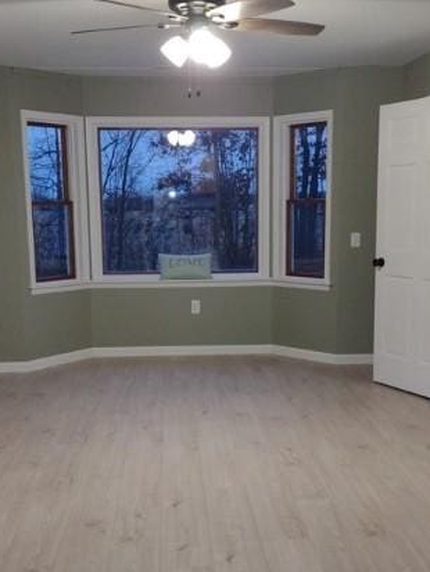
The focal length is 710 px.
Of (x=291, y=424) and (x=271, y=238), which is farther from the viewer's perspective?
(x=271, y=238)

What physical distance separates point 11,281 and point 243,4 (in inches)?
138

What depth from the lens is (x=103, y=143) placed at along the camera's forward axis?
669 cm

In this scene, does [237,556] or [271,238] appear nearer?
[237,556]

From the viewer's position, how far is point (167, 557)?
2932 millimetres

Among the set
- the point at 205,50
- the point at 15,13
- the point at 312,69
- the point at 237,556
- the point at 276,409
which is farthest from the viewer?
the point at 312,69

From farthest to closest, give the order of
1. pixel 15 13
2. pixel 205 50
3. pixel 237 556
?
pixel 15 13
pixel 205 50
pixel 237 556

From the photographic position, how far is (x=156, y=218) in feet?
22.5

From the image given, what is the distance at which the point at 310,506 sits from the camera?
3.44m

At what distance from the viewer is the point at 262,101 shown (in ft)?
21.7

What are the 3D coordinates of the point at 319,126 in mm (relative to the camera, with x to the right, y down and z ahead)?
(928, -1404, 6388)

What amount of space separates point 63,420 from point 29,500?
134 cm

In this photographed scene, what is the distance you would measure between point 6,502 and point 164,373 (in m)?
2.72

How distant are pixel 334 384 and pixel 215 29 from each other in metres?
2.88

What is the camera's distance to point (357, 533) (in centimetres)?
313

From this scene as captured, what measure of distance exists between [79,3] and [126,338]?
338cm

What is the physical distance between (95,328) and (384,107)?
3.26 m

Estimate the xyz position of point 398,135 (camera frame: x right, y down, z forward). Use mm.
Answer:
(1379, -1128, 5401)

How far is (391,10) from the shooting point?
4.31m

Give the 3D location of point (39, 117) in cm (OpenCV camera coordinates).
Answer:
(-150, -144, 620)

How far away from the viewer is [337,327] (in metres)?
6.26

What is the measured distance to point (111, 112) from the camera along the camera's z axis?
658 centimetres
